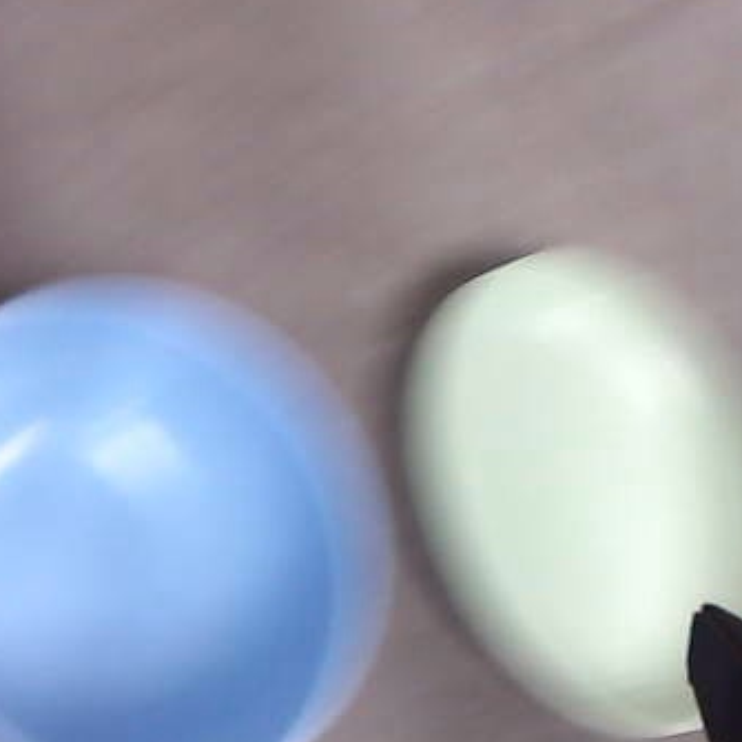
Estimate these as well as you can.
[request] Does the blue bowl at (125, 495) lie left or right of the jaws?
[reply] left
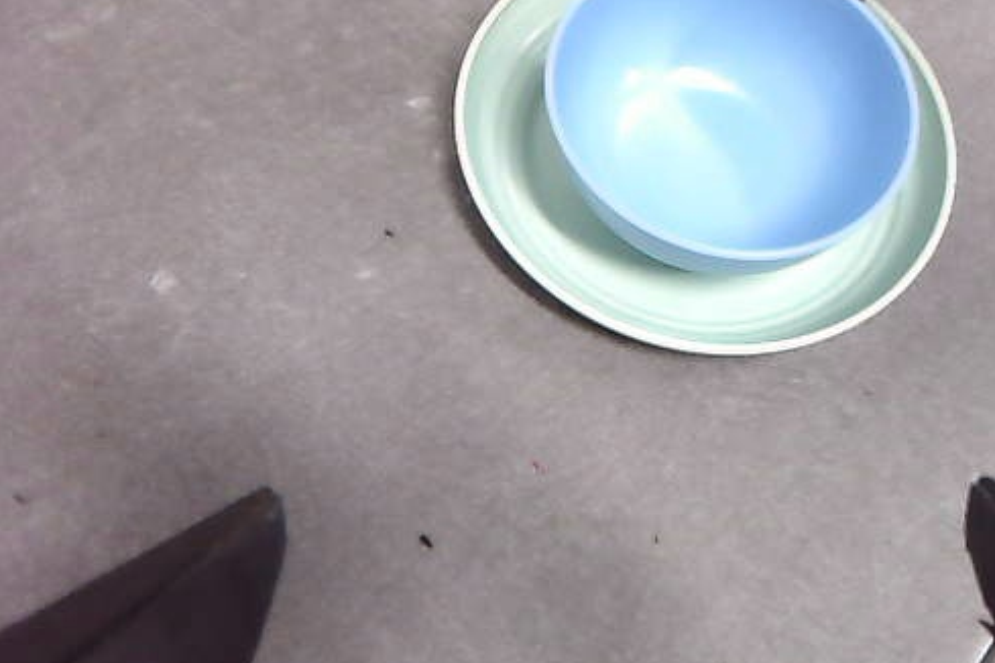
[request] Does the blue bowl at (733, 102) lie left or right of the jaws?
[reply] right
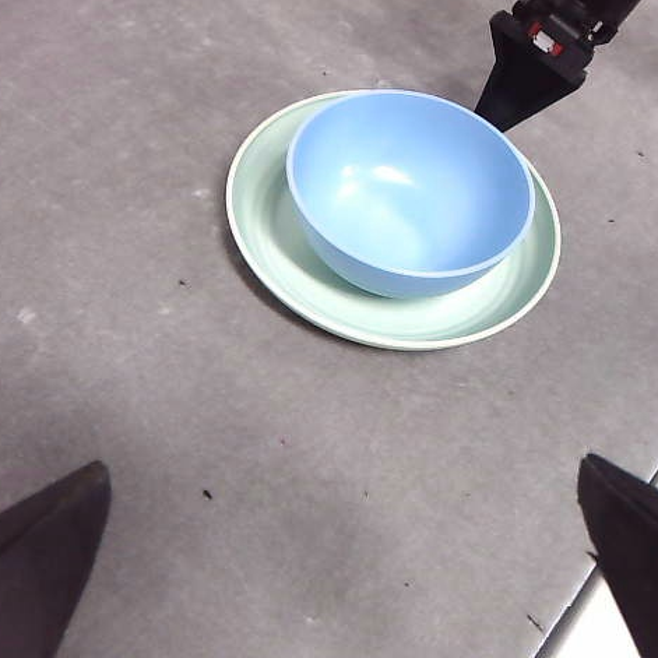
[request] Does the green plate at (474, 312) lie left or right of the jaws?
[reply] right
